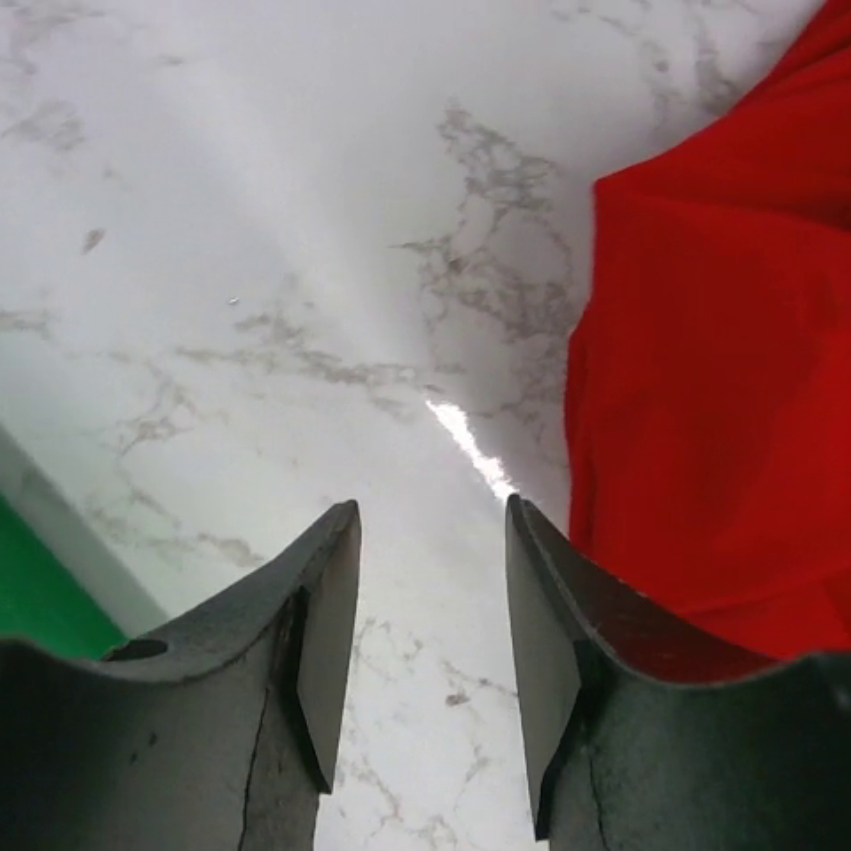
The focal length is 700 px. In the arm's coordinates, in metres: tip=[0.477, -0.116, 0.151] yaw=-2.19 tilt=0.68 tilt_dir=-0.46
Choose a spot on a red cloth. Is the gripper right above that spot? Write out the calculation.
Red cloth: at (779, 398)
Spot straight below the gripper: (477, 405)
Gap right in the image ~ 0.086 m
Gap up in the image ~ 0.019 m
Image right, in the arm's axes = (cos(yaw), sin(yaw)) = (cos(-2.19), sin(-2.19)) = (-0.580, -0.814)
Image up, in the arm's axes = (-sin(yaw), cos(yaw)) = (0.814, -0.580)
Move = gap right * image right + gap up * image up = 0.086 * (-0.580, -0.814) + 0.019 * (0.814, -0.580) = (-0.034, -0.081) m
Goal = tip + move = (0.477, -0.116) + (-0.034, -0.081) = (0.443, -0.197) m
Distance to move = sqrt((-0.034)**2 + (-0.081)**2) = 0.088 m
Lined up (within 0.02 m)? 0.088 >= 0.02, so no
